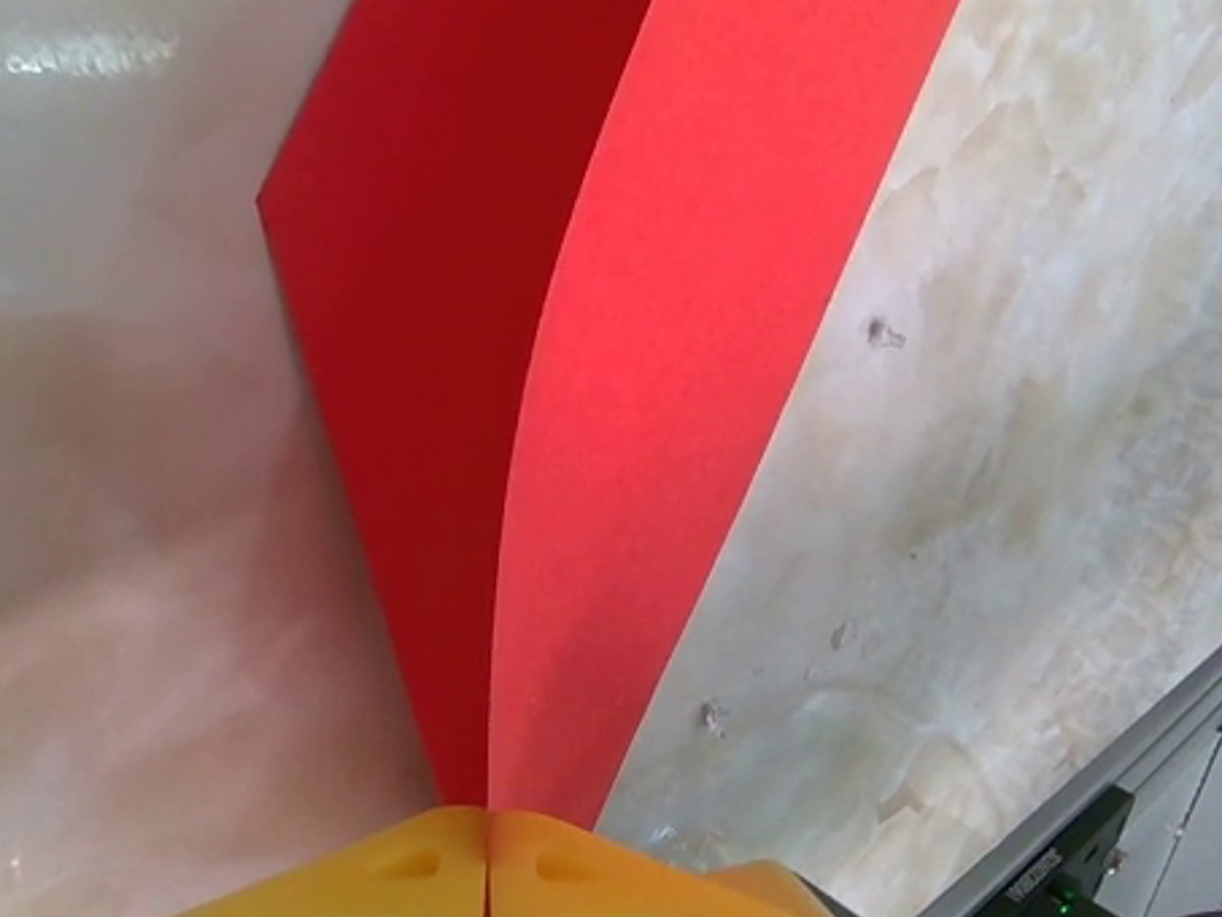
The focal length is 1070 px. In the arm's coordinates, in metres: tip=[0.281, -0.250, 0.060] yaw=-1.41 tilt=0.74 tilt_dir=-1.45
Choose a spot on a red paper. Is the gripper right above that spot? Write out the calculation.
Red paper: pixel (503, 300)
Spot straight below the gripper: (222, 630)
Gap right in the picture ≈ 0.014 m
Gap up in the picture ≈ 0.044 m
Picture right, in the arm's axes = (cos(yaw), sin(yaw)) = (cos(-1.41), sin(-1.41)) = (0.160, -0.987)
Picture up, in the arm's axes = (-sin(yaw), cos(yaw)) = (0.987, 0.160)
Move = gap right × picture right + gap up × picture up = 0.014 × (0.160, -0.987) + 0.044 × (0.987, 0.160) = (0.046, -0.007) m
Goal = tip + move = (0.281, -0.250) + (0.046, -0.007) = (0.327, -0.257) m
Length of the move = √(0.046² + (-0.007)²) = 0.047 m
Lined up (within 0.02 m)? 0.047 ≥ 0.02, so no
